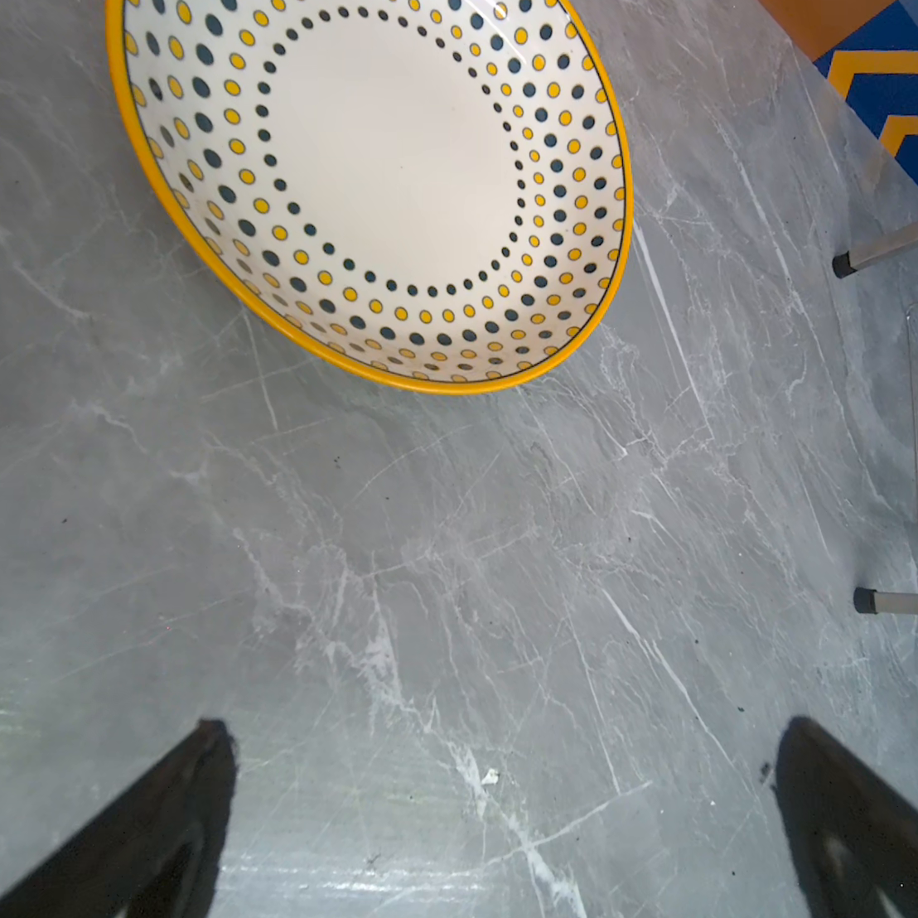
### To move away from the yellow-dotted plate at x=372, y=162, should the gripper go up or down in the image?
down

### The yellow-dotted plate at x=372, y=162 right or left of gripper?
left

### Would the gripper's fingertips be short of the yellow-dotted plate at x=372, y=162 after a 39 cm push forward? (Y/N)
N

